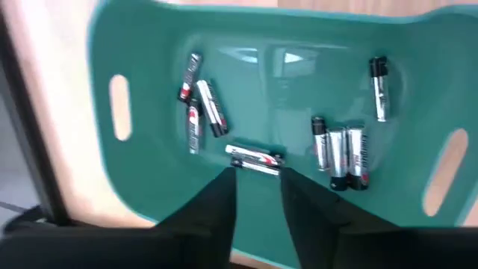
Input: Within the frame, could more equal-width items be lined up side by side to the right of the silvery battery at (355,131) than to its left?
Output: no
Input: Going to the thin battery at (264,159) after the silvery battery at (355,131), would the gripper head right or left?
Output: left
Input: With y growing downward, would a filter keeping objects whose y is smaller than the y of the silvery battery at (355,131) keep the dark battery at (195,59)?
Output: yes
